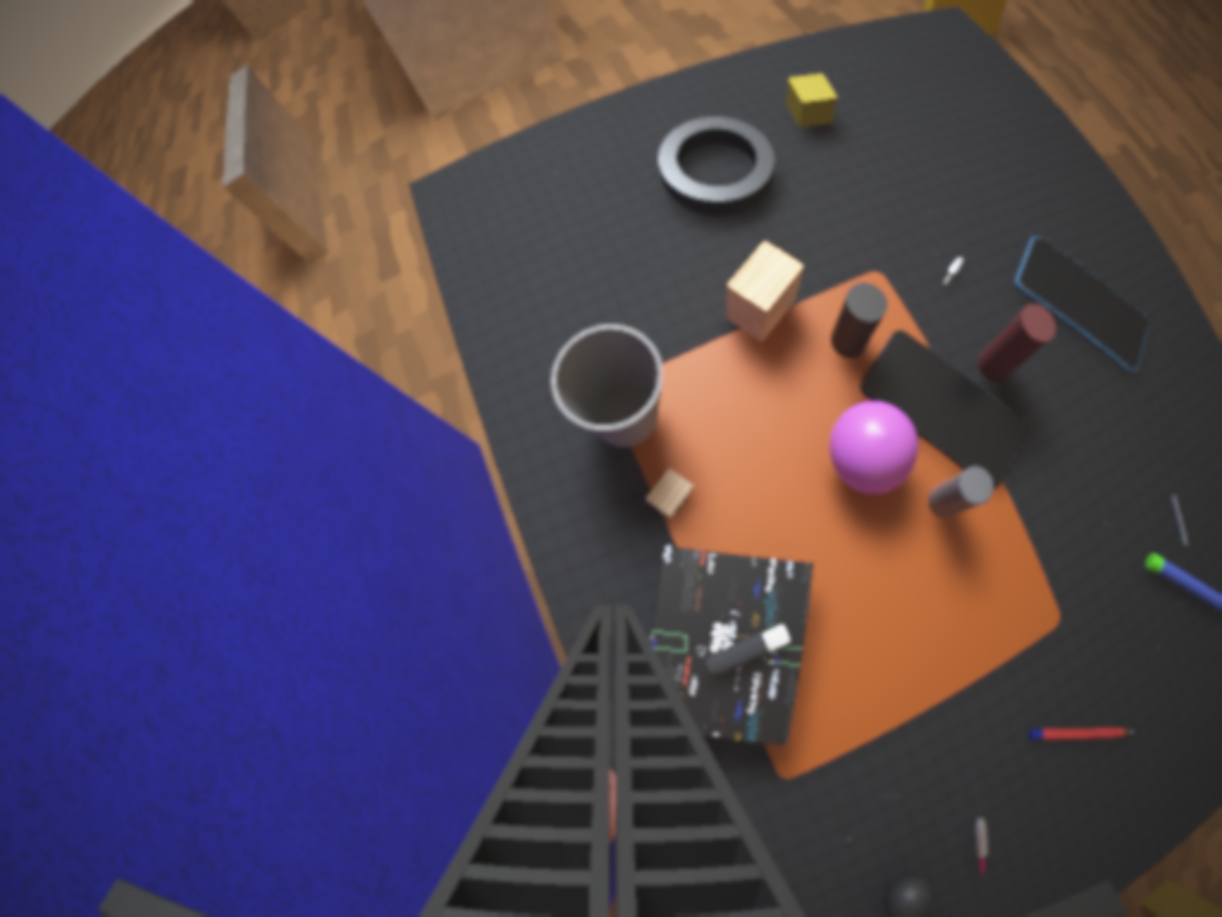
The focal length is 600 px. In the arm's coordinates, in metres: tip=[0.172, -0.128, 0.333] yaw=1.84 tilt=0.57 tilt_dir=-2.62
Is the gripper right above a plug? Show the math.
Plug: pixel (745, 650)
Where the gripper would land: (682, 605)
Gap right in the image ≈ 0.042 m
Gap up in the image ≈ -0.030 m
Image right, in the arm's axes = (cos(yaw), sin(yaw)) = (cos(1.84), sin(1.84)) = (-0.266, 0.964)
Image up, in the arm's axes = (-sin(yaw), cos(yaw)) = (-0.964, -0.266)
Move = gap right · image right + gap up · image up = 0.042 · (-0.266, 0.964) + (-0.030) · (-0.964, -0.266) = (0.018, 0.048) m
New position = tip + move = (0.172, -0.128) + (0.018, 0.048) = (0.190, -0.080) m
Length of the move = √(0.018² + 0.048²) = 0.051 m
Lined up (within 0.02 m)? 0.051 ≥ 0.02, so no
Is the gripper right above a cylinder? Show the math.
Cylinder: pixel (960, 493)
Where the gripper would land: (682, 605)
Gap right in the image ≈ 0.195 m
Gap up in the image ≈ 0.065 m
Image right, in the arm's axes = (cos(yaw), sin(yaw)) = (cos(1.84), sin(1.84)) = (-0.266, 0.964)
Image up, in the arm's axes = (-sin(yaw), cos(yaw)) = (-0.964, -0.266)
Move = gap right · image right + gap up · image up = 0.195 · (-0.266, 0.964) + 0.065 · (-0.964, -0.266) = (-0.115, 0.171) m
New position = tip + move = (0.172, -0.128) + (-0.115, 0.171) = (0.057, 0.043) m
Length of the move = √((-0.115)² + 0.171²) = 0.206 m
Lined up (within 0.02 m)? 0.206 ≥ 0.02, so no
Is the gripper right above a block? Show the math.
Block: pixel (669, 493)
Where the gripper would land: (682, 605)
Gap right in the image ≈ -0.009 m
Gap up in the image ≈ 0.083 m
Image right, in the arm's axes = (cos(yaw), sin(yaw)) = (cos(1.84), sin(1.84)) = (-0.266, 0.964)
Image up, in the arm's axes = (-sin(yaw), cos(yaw)) = (-0.964, -0.266)
Move = gap right · image right + gap up · image up = -0.009 · (-0.266, 0.964) + 0.083 · (-0.964, -0.266) = (-0.078, -0.031) m
New position = tip + move = (0.172, -0.128) + (-0.078, -0.031) = (0.094, -0.159) m
Length of the move = √((-0.078)² + (-0.031)²) = 0.084 m
Lined up (within 0.02 m)? 0.084 ≥ 0.02, so no
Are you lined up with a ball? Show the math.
Ball: pixel (874, 447)
Where the gripper would land: (682, 605)
Gap right in the image ≈ 0.135 m
Gap up in the image ≈ 0.100 m
Image right, in the arm's axes = (cos(yaw), sin(yaw)) = (cos(1.84), sin(1.84)) = (-0.266, 0.964)
Image up, in the arm's axes = (-sin(yaw), cos(yaw)) = (-0.964, -0.266)
Move = gap right · image right + gap up · image up = 0.135 · (-0.266, 0.964) + 0.100 · (-0.964, -0.266) = (-0.132, 0.104) m
New position = tip + move = (0.172, -0.128) + (-0.132, 0.104) = (0.040, -0.024) m
Length of the move = √((-0.132)² + 0.104²) = 0.168 m
Lined up (within 0.02 m)? 0.168 ≥ 0.02, so no
